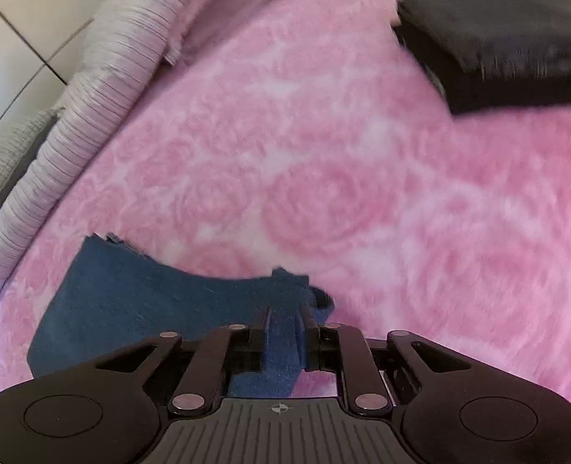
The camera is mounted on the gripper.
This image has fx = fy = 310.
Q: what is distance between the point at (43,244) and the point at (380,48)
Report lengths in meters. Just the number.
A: 0.69
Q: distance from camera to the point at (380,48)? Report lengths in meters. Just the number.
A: 0.35
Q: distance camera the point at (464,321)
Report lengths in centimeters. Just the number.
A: 18
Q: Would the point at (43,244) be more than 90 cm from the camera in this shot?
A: nope
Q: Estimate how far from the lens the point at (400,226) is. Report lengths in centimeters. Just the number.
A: 24
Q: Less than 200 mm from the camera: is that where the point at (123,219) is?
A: nope
